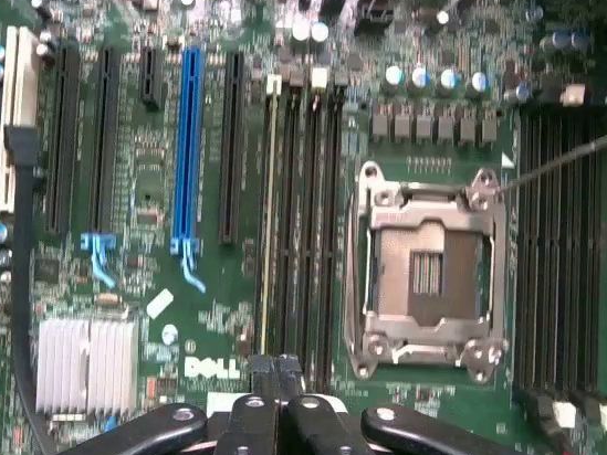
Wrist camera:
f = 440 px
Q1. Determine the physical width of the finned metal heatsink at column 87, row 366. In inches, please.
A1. roughly 1.8 inches

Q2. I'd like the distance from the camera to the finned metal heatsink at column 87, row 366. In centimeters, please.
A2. It's 20.0 centimeters away.

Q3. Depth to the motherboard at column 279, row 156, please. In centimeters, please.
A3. Close to 20.9 centimeters.

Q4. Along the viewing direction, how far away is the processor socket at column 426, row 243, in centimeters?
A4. It's about 20.6 centimeters away.

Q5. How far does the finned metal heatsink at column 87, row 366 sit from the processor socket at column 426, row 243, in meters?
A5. About 0.168 meters.

